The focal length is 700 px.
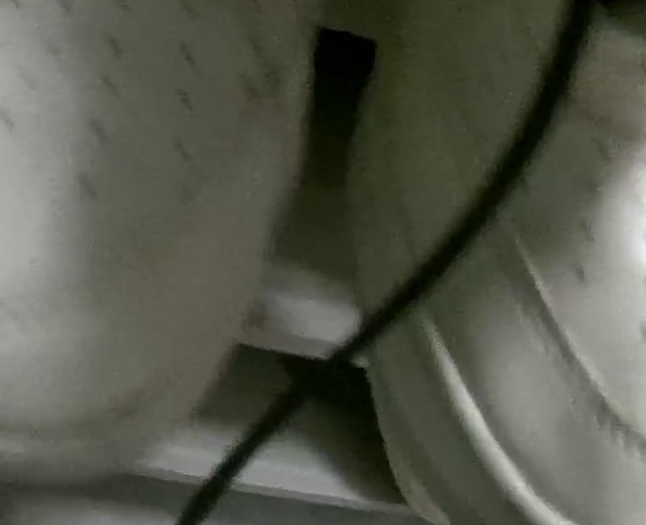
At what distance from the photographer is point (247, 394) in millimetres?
492

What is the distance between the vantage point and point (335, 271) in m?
0.342

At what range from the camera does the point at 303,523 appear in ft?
2.116

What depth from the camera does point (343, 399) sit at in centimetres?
51.3

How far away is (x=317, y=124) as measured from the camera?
0.418m

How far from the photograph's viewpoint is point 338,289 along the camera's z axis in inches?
13.25

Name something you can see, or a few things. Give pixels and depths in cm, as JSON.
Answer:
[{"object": "grey shoe cabinet", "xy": [255, 472], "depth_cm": 45.7}]

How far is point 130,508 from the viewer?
0.600 m
